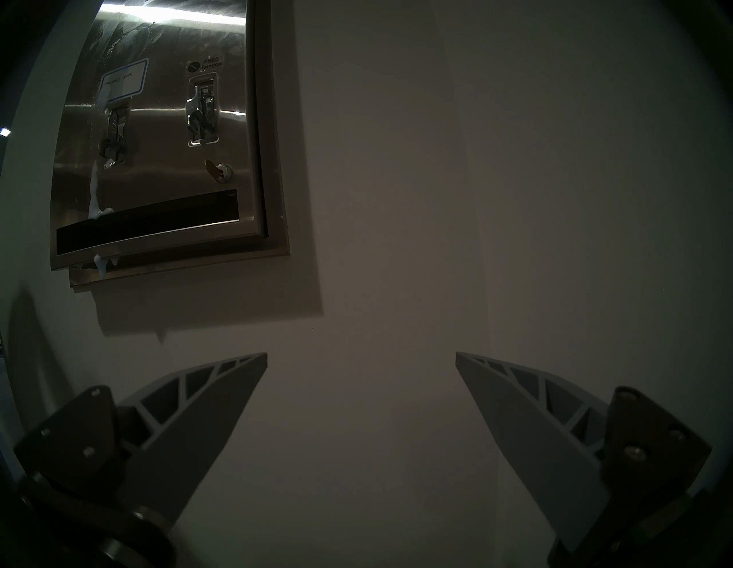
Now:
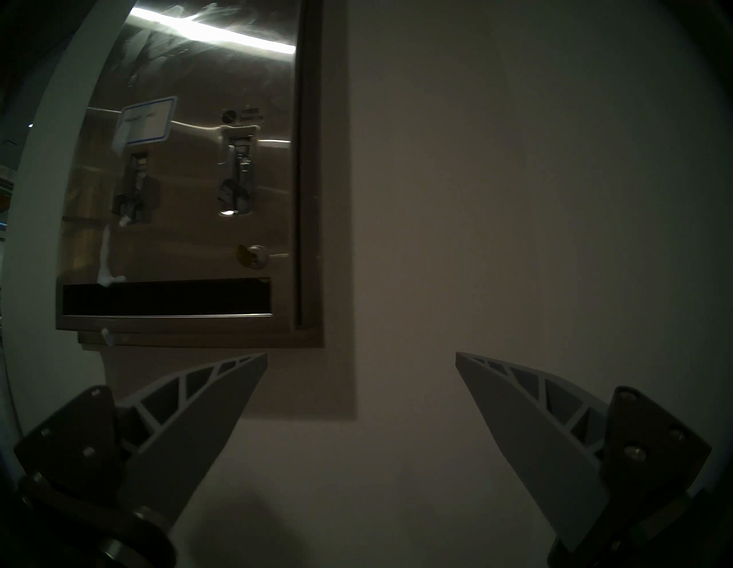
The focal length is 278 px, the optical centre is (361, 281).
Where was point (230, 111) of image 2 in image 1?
[194, 62]
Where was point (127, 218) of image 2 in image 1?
[112, 160]
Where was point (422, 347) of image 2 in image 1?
[373, 247]
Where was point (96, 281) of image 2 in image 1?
[87, 216]
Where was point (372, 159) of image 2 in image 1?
[319, 94]
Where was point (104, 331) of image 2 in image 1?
[96, 258]
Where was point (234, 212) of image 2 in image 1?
[202, 141]
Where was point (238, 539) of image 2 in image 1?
[228, 449]
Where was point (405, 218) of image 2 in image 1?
[350, 140]
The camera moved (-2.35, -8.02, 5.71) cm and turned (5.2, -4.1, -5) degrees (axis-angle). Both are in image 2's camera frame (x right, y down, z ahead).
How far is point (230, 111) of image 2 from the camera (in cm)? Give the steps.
Same point in image 1: (194, 62)
Lens distortion: too large to triangulate
Depth by eye ≈ 26.8 cm
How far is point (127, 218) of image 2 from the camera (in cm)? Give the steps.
Same point in image 1: (112, 160)
Lens distortion: too large to triangulate
Depth by eye ≈ 26.2 cm
